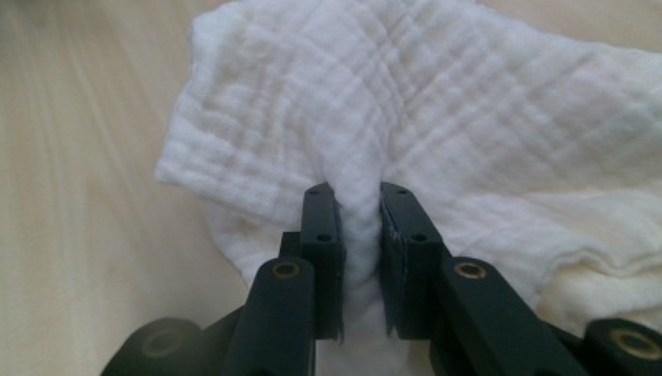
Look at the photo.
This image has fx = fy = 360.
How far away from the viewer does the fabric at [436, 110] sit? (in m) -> 0.116 metres
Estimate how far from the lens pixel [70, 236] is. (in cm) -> 13.6 centimetres
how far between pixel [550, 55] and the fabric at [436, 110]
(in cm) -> 3.3 centimetres
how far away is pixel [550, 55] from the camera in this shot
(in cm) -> 10.0 centimetres
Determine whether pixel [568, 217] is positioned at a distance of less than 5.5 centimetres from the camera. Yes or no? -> No
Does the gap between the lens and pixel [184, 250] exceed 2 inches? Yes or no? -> Yes
